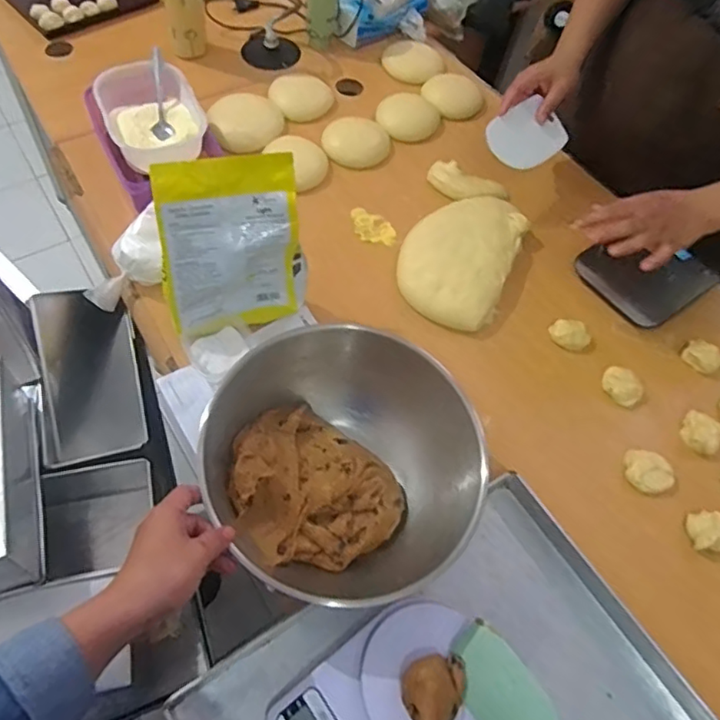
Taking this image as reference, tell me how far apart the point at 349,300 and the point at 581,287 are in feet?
1.059

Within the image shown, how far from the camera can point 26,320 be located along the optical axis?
757 millimetres

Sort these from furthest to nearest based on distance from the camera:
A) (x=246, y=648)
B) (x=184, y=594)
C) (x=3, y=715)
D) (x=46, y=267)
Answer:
(x=46, y=267) → (x=246, y=648) → (x=184, y=594) → (x=3, y=715)

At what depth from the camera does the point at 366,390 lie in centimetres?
63.5

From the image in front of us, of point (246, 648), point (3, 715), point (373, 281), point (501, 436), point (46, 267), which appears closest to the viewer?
point (3, 715)

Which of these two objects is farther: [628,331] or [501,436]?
[628,331]

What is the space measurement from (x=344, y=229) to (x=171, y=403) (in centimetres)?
34.9

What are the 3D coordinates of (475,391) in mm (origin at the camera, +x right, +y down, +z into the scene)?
(137, 35, 719)

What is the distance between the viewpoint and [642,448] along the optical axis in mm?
707

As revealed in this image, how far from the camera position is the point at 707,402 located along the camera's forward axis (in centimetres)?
74.8

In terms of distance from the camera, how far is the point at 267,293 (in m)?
0.710

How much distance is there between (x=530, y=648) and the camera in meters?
0.587

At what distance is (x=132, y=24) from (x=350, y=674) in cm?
108.5

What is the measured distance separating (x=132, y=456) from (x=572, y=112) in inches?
33.00

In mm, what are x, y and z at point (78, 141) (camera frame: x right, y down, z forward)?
(-454, -353, 868)

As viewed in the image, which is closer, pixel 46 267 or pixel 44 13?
pixel 44 13

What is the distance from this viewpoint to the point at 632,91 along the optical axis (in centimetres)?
77.5

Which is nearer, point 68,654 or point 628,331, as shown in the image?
point 68,654

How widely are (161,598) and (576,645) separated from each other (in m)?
0.399

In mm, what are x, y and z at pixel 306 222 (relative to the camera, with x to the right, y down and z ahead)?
(-78, -199, 806)

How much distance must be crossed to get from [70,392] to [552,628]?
2.300 feet

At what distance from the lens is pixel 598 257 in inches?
32.63

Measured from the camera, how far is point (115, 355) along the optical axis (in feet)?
2.796
